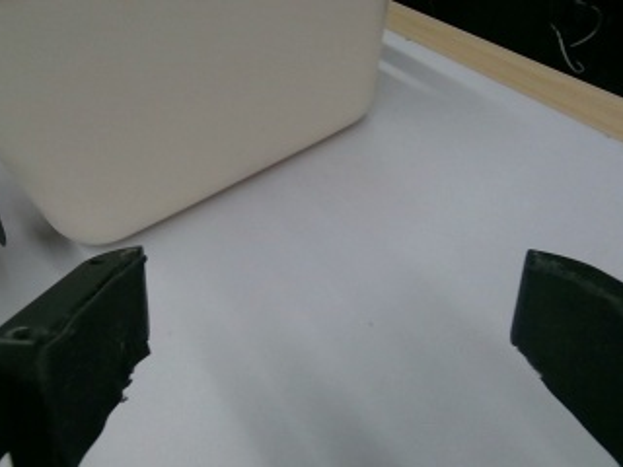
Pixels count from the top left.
**Question:** What's the camera-distance offset of the surface at (201, 129) beyond the surface at (343, 407)? No need to be exact.
**Answer:** 3 centimetres

**Question:** Is it the surface at (425, 193) or the surface at (37, 185) that's closer to the camera?
**Answer:** the surface at (37, 185)

**Question:** The surface at (425, 135) is how far from the camera? No need to be exact.
**Answer:** 33 centimetres

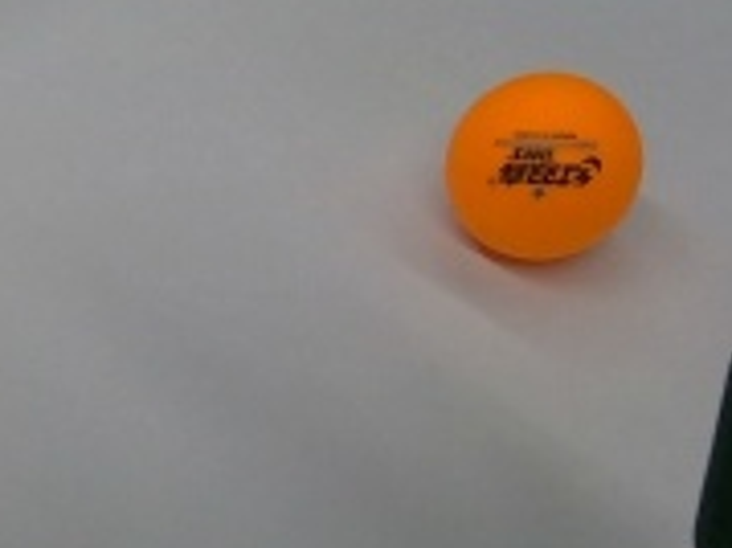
**Question:** What's the camera-distance offset of the surface at (329, 22) beyond the surface at (231, 468)? No need to be exact.
**Answer:** 10 centimetres

**Question:** Is it the surface at (42, 378) or the surface at (684, 222) that's closer to the camera?
**Answer:** the surface at (42, 378)

**Question:** The surface at (243, 267) is how far from the camera? No need to be exact.
**Answer:** 20 centimetres

